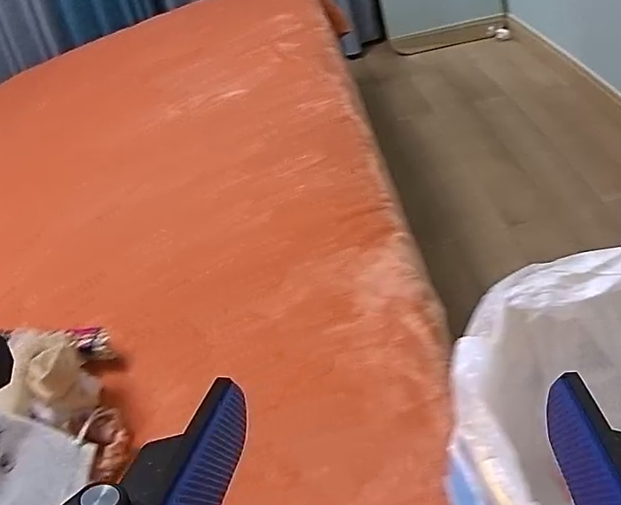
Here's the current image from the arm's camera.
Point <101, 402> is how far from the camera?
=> Point <101, 402> lies at roughly 0.436 m from the camera.
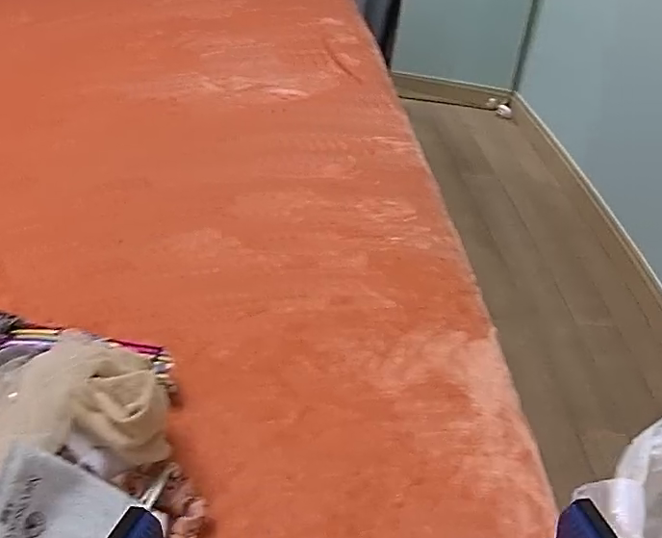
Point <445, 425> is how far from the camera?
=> Point <445, 425> lies at roughly 0.398 m from the camera.
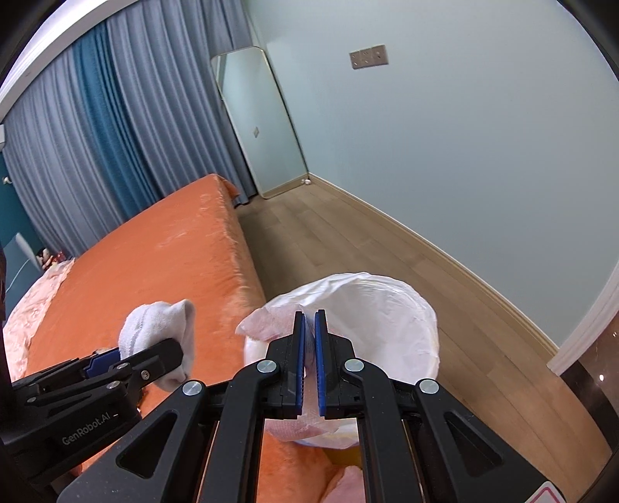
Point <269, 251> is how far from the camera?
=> Point <269, 251> lies at roughly 1.450 m from the camera.
